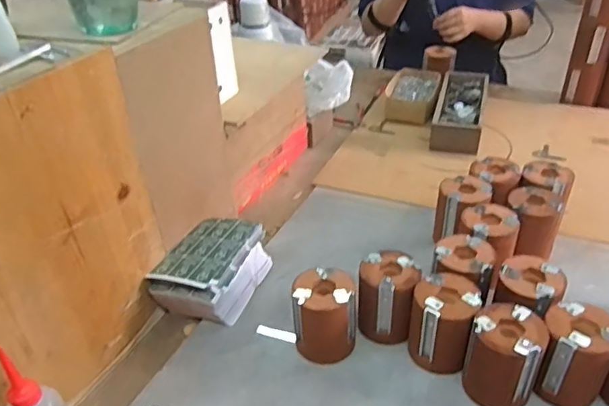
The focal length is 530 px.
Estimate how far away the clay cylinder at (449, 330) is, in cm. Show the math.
Edges: (444, 273), (444, 375)
Physical span ≈ 12.8 cm
Span in pixels = 375 - 273 = 102 px
Distance = focal length · physical span / span in pixels = 530 · 12.8 / 102 = 66.5 cm
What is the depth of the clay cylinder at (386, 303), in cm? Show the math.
Edges: (389, 250), (389, 345)
Physical span ≈ 12.6 cm
Span in pixels = 345 - 250 = 95 px
Distance = focal length · physical span / span in pixels = 530 · 12.6 / 95 = 70.3 cm
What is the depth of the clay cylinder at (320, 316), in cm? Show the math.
Edges: (324, 268), (324, 365)
Physical span ≈ 12.3 cm
Span in pixels = 365 - 268 = 97 px
Distance = focal length · physical span / span in pixels = 530 · 12.3 / 97 = 67.2 cm
